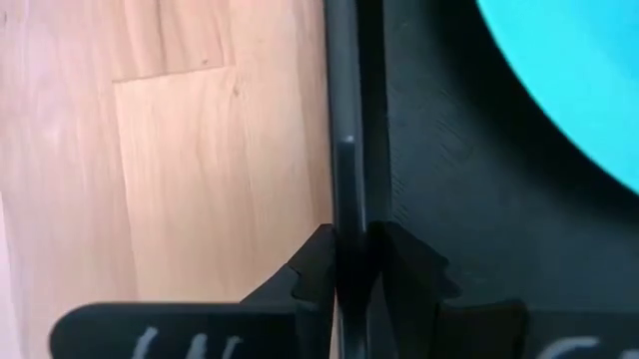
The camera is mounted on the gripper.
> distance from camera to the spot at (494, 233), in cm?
~10.6 cm
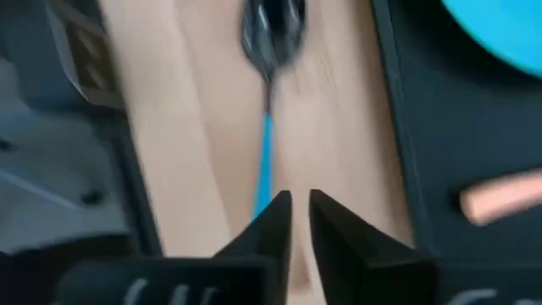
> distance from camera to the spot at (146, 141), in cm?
~18.0 cm
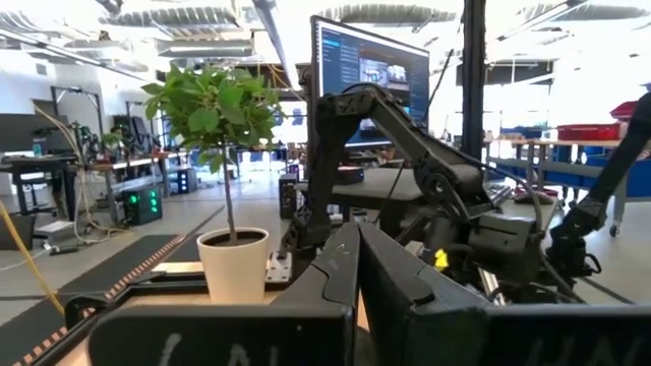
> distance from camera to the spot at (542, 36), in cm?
~523.7 cm
